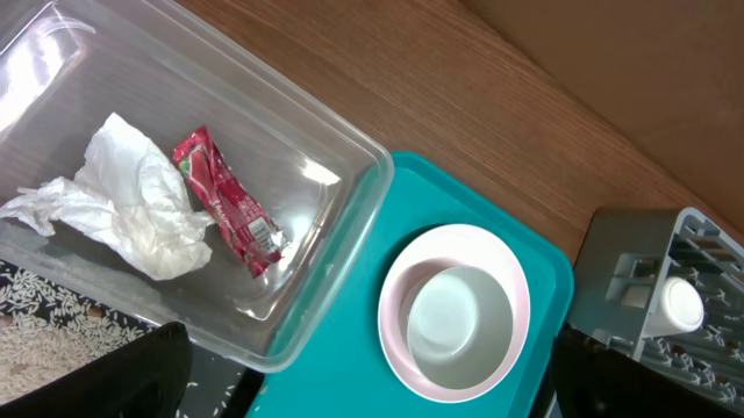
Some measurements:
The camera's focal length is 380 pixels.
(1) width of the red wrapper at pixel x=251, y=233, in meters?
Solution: 0.034m
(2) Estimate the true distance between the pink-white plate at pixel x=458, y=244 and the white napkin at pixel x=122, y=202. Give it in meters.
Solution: 0.316m
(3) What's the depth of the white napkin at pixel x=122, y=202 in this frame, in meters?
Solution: 0.285m
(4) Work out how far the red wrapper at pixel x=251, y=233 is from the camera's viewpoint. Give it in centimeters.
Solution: 32.1cm
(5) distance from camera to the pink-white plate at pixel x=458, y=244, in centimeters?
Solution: 41.6cm
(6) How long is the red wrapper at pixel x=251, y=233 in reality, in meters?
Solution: 0.127m
